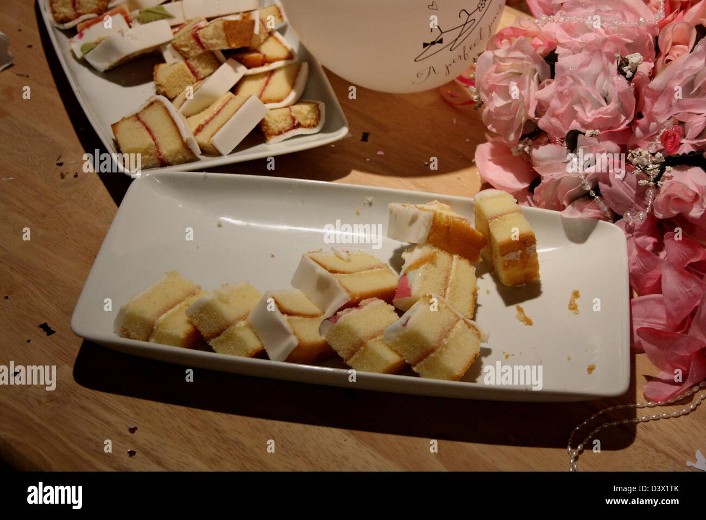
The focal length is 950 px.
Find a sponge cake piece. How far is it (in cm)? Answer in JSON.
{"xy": [435, 339], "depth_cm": 56.0}
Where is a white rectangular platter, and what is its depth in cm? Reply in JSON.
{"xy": [300, 227], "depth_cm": 66.6}
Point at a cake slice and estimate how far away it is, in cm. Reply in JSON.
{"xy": [342, 279], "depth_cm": 58.7}
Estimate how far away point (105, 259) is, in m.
0.617
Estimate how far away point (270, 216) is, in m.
0.668
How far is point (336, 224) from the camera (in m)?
0.667
